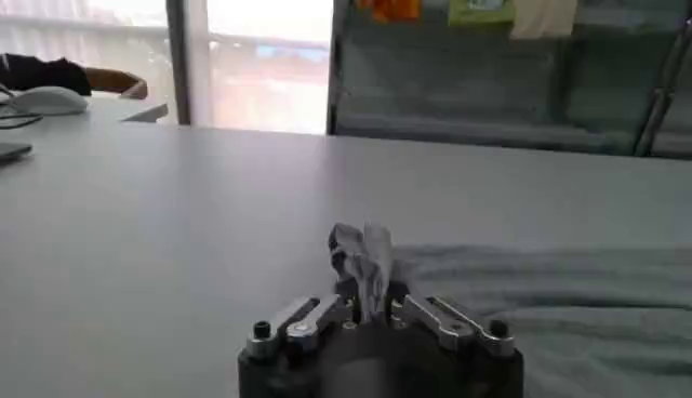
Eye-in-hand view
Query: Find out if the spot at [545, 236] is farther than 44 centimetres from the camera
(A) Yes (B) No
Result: (B) No
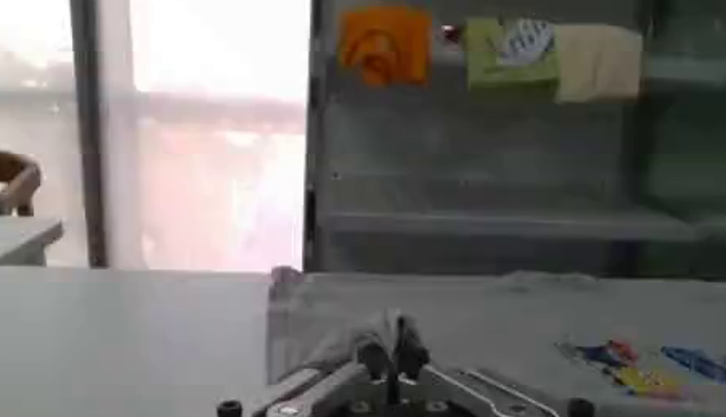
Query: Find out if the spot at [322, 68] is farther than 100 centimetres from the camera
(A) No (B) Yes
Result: (B) Yes
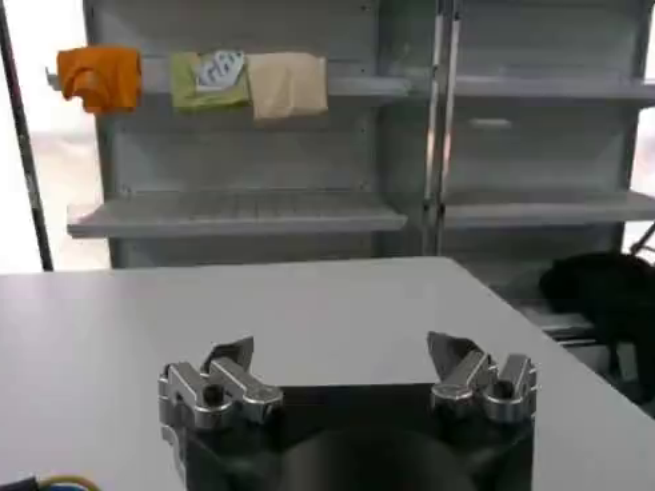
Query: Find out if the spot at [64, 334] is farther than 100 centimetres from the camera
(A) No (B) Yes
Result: (A) No
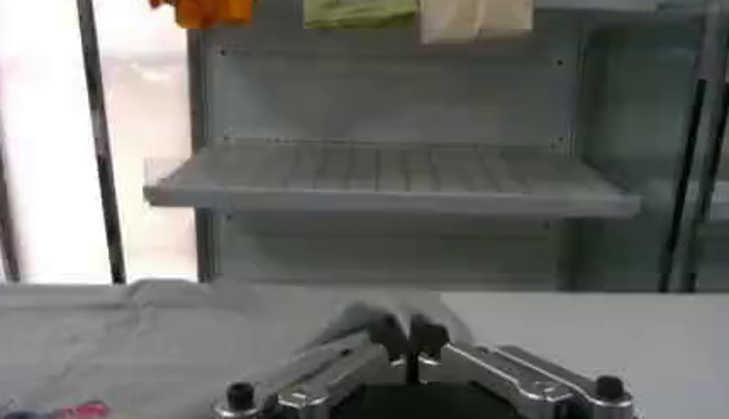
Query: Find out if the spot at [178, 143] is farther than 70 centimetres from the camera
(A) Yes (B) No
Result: (A) Yes
